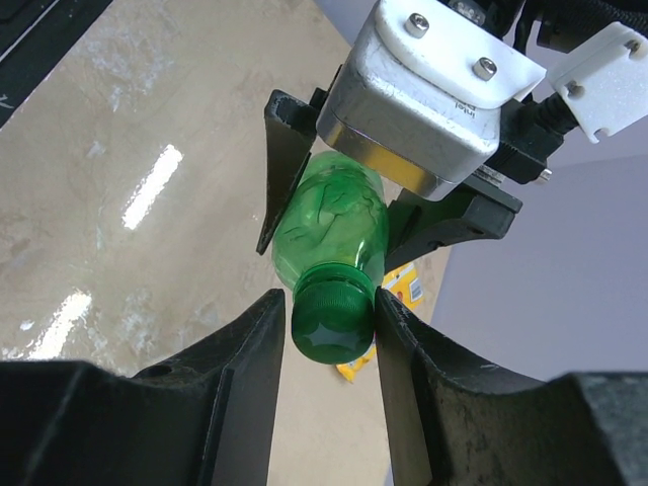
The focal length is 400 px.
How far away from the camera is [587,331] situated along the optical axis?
2.000 feet

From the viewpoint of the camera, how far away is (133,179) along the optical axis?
1.423 feet

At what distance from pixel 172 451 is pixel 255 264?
48.6cm

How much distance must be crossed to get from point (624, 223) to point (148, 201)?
2.377 feet

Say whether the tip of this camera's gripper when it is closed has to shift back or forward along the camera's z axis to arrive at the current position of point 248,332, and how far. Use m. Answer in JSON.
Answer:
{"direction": "back", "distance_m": 0.050}

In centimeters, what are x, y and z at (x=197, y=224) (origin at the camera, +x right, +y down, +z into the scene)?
(-16.2, -3.0, 48.1)

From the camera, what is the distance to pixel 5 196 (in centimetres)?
35.9

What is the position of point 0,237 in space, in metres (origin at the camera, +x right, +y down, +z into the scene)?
(-0.300, -0.011, 0.356)

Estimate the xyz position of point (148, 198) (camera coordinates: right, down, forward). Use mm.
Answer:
(-206, -56, 444)

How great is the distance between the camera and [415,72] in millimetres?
92

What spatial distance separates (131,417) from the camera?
0.042 metres

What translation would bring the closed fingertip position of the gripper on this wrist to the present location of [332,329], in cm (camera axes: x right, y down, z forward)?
(0.2, 1.0, -1.1)

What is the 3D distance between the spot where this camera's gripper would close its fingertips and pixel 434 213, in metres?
0.069

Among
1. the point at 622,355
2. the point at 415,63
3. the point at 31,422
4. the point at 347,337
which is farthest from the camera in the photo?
the point at 622,355

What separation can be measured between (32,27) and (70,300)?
265 mm

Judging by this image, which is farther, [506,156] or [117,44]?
[117,44]

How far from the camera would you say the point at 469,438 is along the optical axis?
55mm

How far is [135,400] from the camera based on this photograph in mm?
43

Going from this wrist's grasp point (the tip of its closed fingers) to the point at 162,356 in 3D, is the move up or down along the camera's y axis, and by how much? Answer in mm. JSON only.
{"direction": "down", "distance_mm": 103}

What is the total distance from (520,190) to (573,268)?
217 millimetres

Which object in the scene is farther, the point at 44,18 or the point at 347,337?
the point at 44,18

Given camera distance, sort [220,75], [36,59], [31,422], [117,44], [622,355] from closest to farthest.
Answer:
[31,422]
[36,59]
[117,44]
[220,75]
[622,355]

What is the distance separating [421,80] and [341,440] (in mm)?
630

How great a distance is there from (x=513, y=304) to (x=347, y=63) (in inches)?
27.96

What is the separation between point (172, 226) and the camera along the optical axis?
18.11 inches

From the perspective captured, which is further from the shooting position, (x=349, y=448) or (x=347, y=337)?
(x=349, y=448)

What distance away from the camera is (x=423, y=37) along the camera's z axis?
3.74 inches
